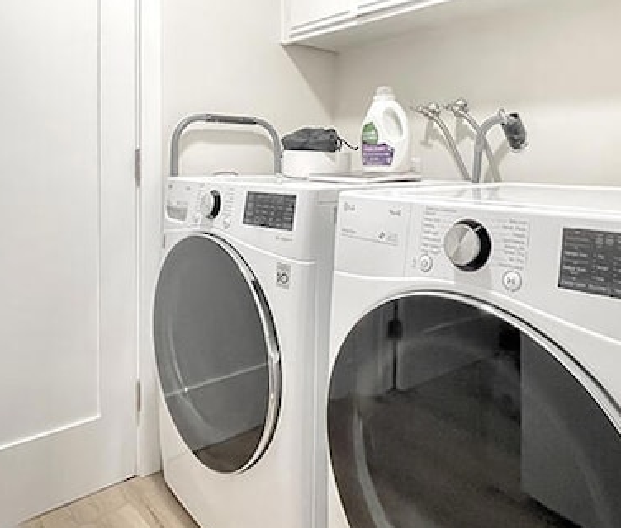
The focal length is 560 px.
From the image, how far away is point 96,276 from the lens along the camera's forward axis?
1.77 meters

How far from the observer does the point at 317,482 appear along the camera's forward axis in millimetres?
1271

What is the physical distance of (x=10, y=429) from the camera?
165cm

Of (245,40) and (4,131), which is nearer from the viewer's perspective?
(4,131)

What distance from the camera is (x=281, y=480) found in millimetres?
1277

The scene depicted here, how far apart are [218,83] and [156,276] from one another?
722mm

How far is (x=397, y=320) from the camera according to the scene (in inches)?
38.3

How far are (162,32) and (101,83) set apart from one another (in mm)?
280

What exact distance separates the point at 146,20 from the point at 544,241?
1510 millimetres

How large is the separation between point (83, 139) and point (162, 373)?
0.75 meters

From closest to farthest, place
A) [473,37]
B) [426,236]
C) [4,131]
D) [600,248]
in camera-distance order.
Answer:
[600,248] → [426,236] → [4,131] → [473,37]

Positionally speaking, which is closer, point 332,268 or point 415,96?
point 332,268

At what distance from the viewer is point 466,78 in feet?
6.08

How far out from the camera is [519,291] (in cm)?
79

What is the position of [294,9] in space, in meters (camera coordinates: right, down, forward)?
(-0.06, -0.96, 2.04)

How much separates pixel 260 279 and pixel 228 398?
348 mm

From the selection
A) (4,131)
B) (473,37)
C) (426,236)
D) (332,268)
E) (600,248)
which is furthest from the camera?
(473,37)

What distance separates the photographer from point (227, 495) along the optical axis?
57.7 inches

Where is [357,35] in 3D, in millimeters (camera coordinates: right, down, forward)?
(174, -847, 2021)

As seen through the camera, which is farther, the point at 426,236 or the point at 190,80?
the point at 190,80

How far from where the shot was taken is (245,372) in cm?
135

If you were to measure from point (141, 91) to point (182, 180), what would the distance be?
39 cm

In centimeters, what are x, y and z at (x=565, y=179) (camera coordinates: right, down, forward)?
(75, -25, 164)
